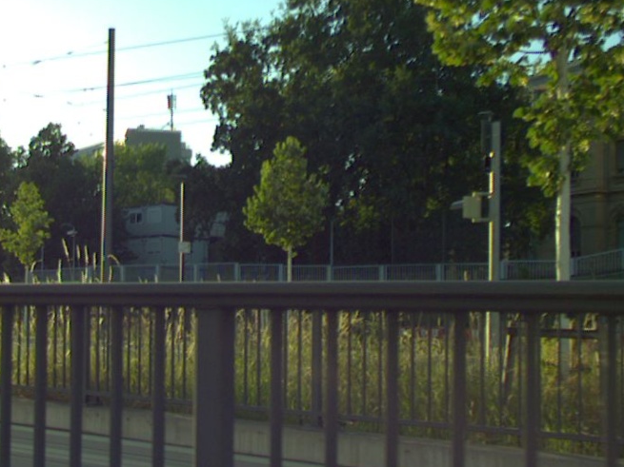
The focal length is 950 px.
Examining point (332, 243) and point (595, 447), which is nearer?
point (595, 447)

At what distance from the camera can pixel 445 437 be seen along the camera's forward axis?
8.19m

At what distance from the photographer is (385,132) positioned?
46.4 metres

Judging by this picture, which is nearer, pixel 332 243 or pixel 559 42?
pixel 559 42

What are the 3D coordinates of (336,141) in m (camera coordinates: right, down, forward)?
(1.02, -4.39, 48.75)

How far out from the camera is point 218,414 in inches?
347

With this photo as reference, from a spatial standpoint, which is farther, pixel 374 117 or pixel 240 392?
pixel 374 117

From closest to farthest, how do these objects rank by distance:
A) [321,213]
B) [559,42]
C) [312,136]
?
[559,42] < [321,213] < [312,136]

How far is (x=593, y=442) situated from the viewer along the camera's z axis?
7.51 m

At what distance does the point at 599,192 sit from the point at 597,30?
7266 centimetres

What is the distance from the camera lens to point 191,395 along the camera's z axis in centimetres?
921

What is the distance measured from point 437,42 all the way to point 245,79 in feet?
147

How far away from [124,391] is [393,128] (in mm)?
39149

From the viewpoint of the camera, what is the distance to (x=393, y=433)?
8348 mm

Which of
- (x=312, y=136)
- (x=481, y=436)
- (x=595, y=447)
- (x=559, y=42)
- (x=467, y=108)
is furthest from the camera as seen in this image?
(x=312, y=136)

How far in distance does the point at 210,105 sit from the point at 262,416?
43.8 m

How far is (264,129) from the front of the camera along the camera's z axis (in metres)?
51.6

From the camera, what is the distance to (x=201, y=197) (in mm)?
55799

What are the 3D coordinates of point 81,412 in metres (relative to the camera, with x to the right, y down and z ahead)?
(-2.15, 1.65, 8.79)

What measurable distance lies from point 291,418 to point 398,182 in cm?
3865

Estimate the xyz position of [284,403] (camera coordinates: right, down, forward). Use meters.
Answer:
(-0.26, 1.51, 8.82)

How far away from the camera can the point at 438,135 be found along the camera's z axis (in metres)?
45.6

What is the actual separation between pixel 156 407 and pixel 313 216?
17007mm
